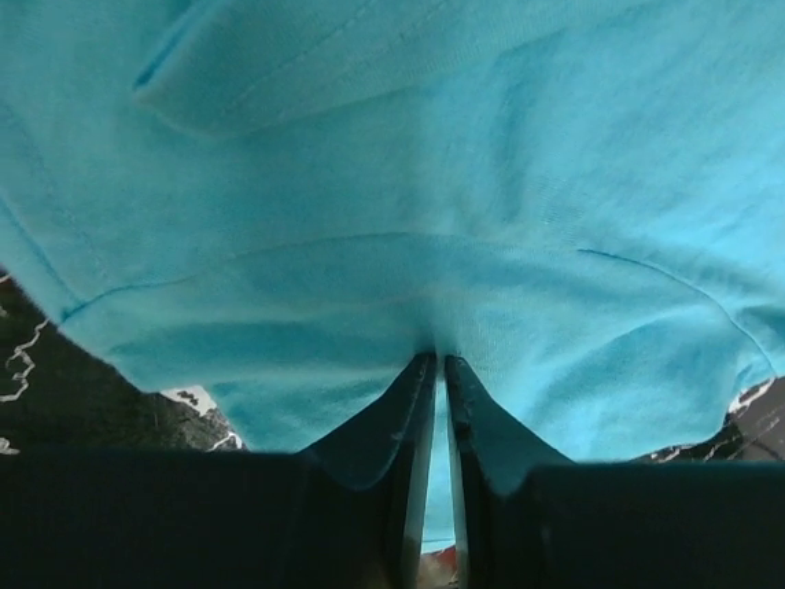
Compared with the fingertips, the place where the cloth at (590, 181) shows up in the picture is higher.
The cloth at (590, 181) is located 6 centimeters from the end effector's fingertips.
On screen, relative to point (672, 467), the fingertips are higher.
